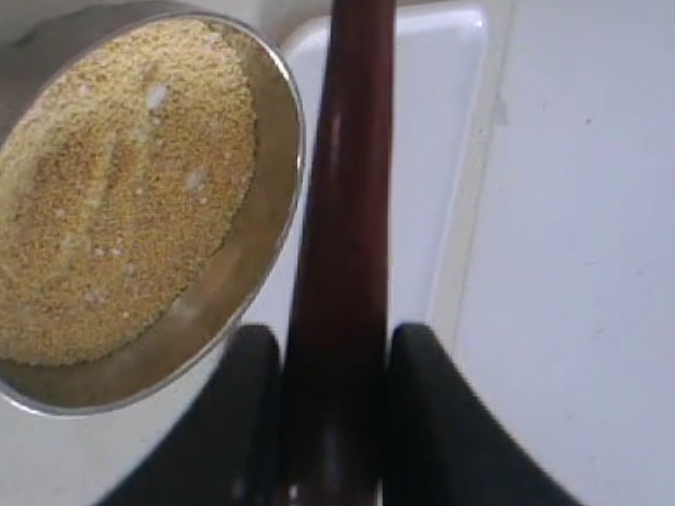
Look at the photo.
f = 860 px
In 3D, how far are the fingertips from the wooden spoon? Roughly is fine.
2 centimetres
